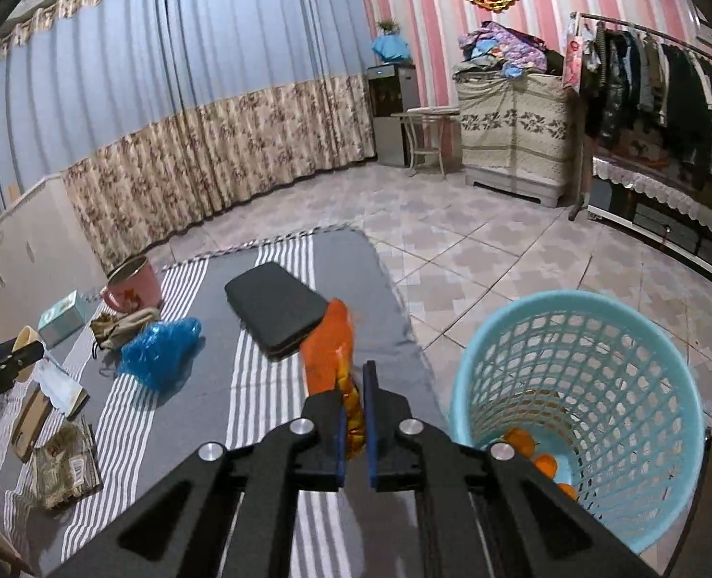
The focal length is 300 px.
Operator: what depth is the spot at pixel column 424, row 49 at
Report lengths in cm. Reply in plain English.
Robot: The spot at pixel column 424, row 49 sits 199 cm from the camera.
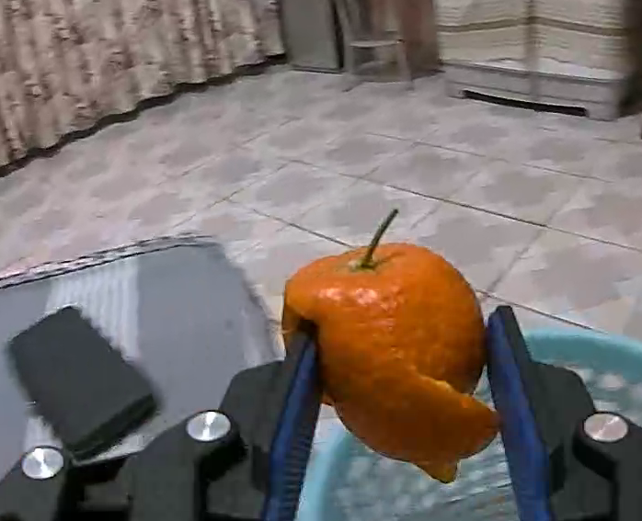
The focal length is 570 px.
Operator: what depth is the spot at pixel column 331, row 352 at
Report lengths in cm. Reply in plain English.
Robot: The spot at pixel column 331, row 352 sits 11 cm from the camera.
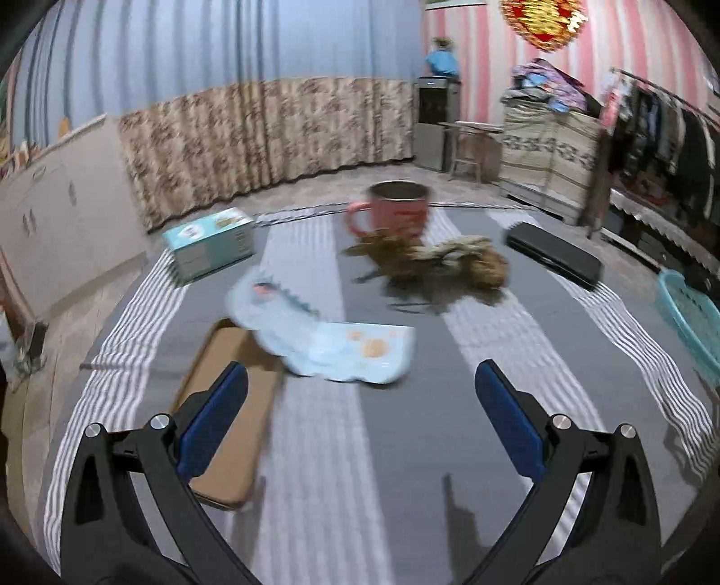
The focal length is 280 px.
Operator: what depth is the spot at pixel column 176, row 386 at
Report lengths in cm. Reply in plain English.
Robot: The spot at pixel column 176, row 386 sits 17 cm from the camera.
